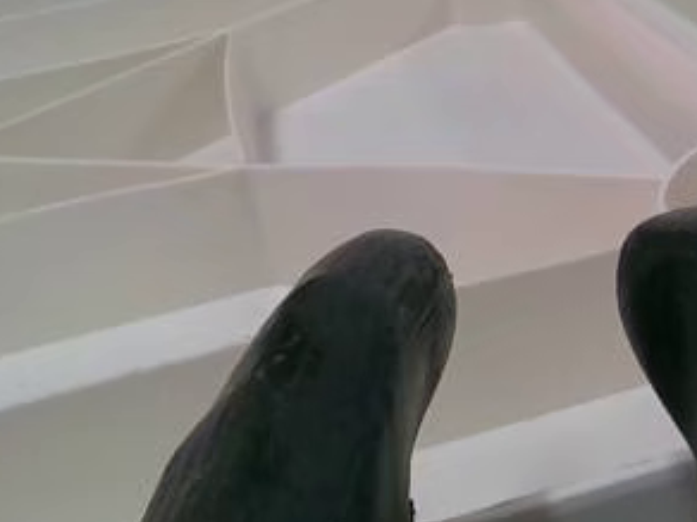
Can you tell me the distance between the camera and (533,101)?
285mm

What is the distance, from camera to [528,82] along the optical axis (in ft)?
0.98

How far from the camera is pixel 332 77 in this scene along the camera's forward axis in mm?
317

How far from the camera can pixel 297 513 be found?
0.06 meters

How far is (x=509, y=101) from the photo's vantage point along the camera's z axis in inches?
11.32

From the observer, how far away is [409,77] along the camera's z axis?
316 mm

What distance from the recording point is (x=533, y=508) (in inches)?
4.70

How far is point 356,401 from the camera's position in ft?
0.23

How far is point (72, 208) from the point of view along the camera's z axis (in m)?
0.20
